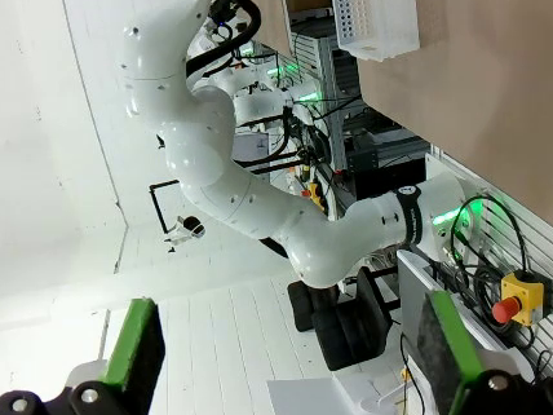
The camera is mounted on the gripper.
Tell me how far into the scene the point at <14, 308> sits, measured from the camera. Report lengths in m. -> 3.863m, roughly.
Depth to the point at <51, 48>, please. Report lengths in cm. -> Maybe 397.6cm.
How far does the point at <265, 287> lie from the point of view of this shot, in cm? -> It's 388.0cm away.
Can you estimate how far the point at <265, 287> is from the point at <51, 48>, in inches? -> Just about 119.0in.
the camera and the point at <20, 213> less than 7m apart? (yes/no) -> yes
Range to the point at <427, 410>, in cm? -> Looks like 121.5cm.
